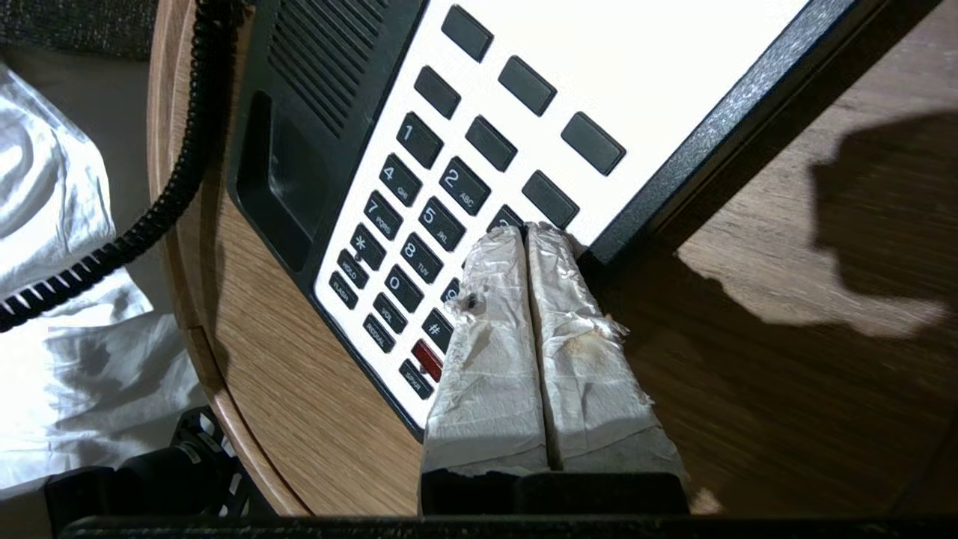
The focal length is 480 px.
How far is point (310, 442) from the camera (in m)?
0.265
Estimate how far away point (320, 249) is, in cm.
17.6
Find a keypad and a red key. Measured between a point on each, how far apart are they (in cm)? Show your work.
Keypad: pixel (464, 186), depth: about 13.1 cm
Red key: pixel (423, 354), depth: about 15.5 cm
Difference in the image plane: about 5.2 cm
Depth difference = 15.5 - 13.1 = 2.4 cm
Total distance = sqrt(difference in the image plane^2 + depth difference^2) = sqrt(5.2^2 + 2.4^2) = 5.7 cm
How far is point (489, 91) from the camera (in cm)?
12.1
